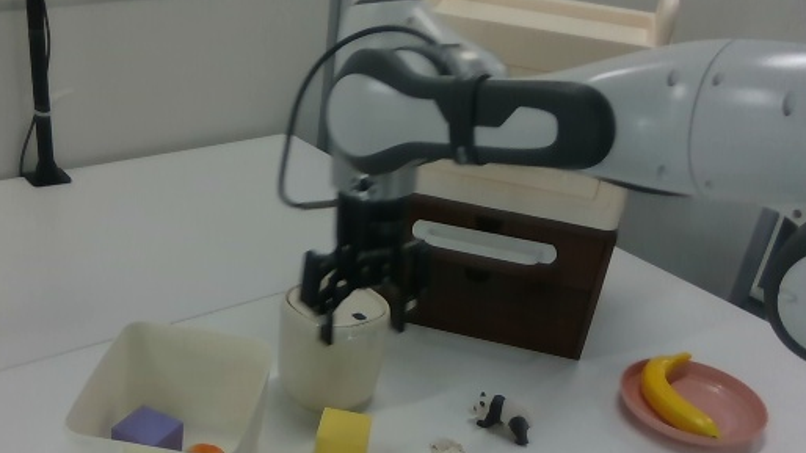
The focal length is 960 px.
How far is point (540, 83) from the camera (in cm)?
69.4
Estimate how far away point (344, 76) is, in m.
0.789
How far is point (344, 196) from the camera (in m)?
0.972
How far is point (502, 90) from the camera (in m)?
0.702
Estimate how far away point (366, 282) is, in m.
1.005
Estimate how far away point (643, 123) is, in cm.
66.4
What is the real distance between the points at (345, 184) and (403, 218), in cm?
7.2
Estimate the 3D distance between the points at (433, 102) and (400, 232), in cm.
24.0
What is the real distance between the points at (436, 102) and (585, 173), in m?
0.126
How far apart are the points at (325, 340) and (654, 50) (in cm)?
45.2
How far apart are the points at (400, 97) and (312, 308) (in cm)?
28.4
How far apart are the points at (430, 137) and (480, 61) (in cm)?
12.8
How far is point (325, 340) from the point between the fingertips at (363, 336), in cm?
5.2
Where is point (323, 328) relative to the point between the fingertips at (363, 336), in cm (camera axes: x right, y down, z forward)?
-4.4, -0.7, -3.8
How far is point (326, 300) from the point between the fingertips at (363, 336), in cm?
6.4
